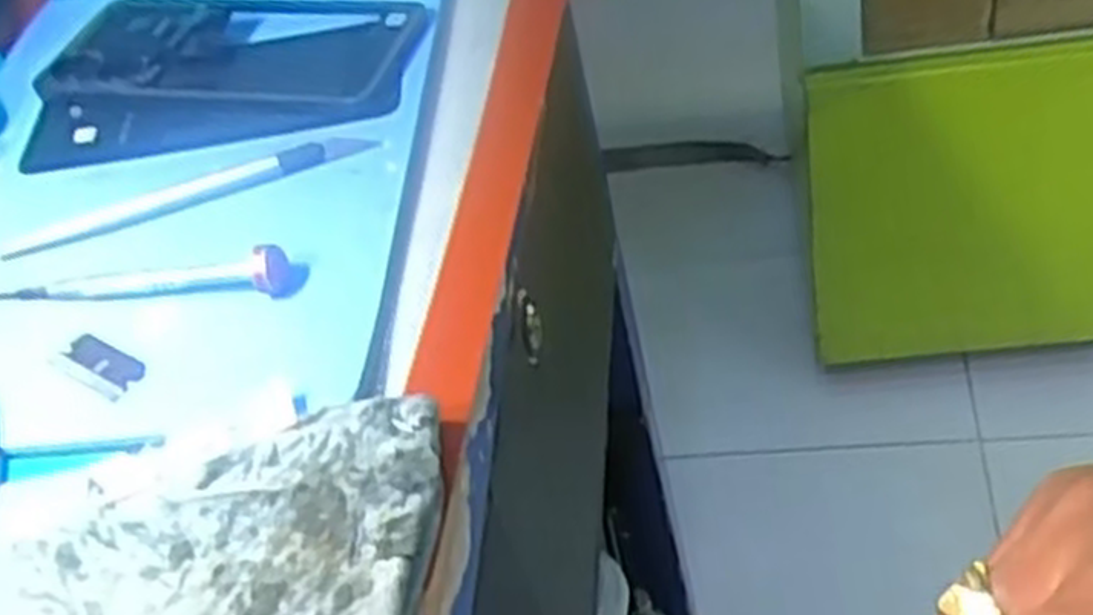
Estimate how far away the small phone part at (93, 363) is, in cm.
40.2
